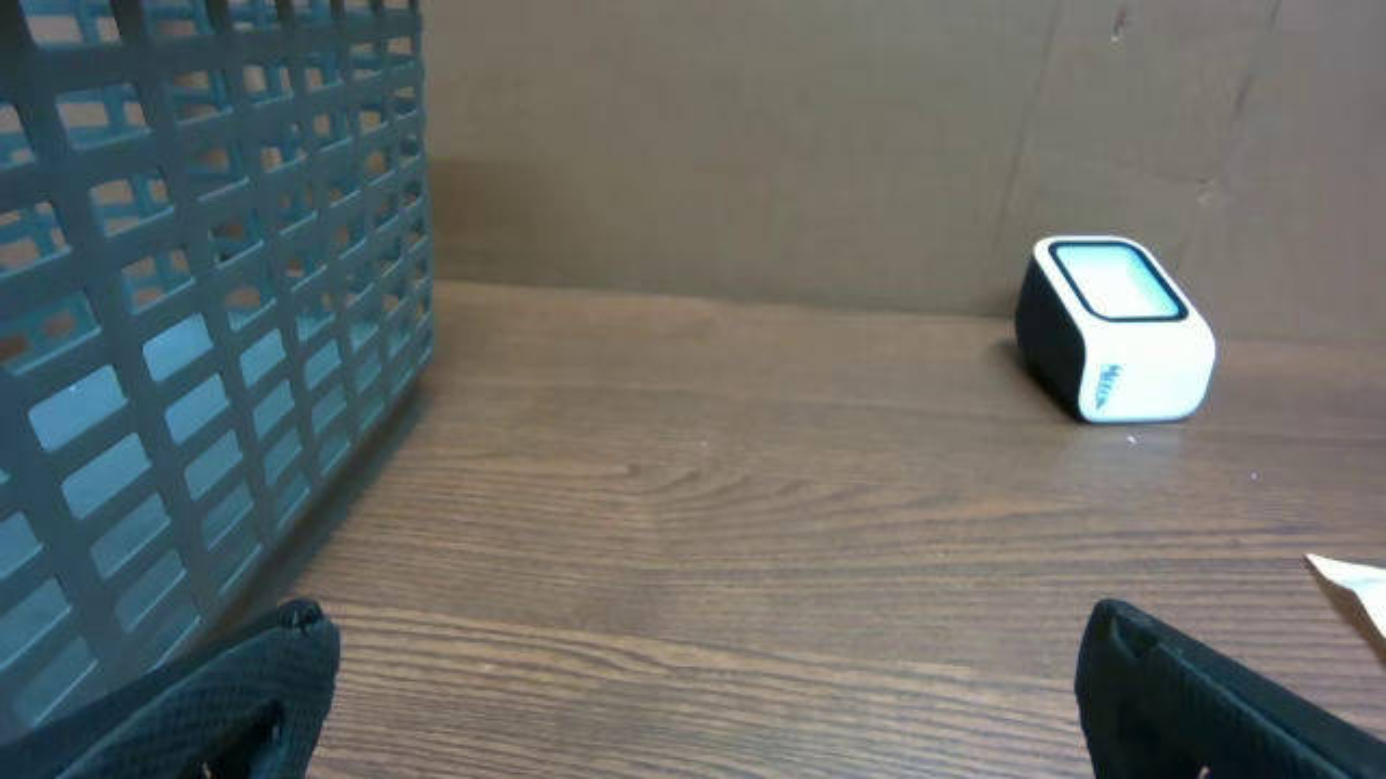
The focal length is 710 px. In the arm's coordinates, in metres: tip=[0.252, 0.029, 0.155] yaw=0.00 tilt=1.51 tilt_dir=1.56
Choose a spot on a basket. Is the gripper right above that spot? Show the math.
Basket: pixel (239, 128)
Going straight down, the gripper lands: below the picture
Offset right in the picture ≈ -0.151 m
Offset up in the picture ≈ 0.177 m
Picture right, in the arm's axes = (cos(yaw), sin(yaw)) = (cos(0.00), sin(0.00)) = (1.000, 0.000)
Picture up, in the arm's axes = (-sin(yaw), cos(yaw)) = (0.000, 1.000)
Move = offset right × picture right + offset up × picture up = -0.151 × (1.000, 0.000) + 0.177 × (0.000, 1.000) = (-0.151, 0.177) m
Goal = tip + move = (0.252, 0.029) + (-0.151, 0.177) = (0.101, 0.206) m
Distance to move = √((-0.151)² + 0.177²) = 0.233 m
Lined up (within 0.02 m)? 0.233 ≥ 0.02, so no
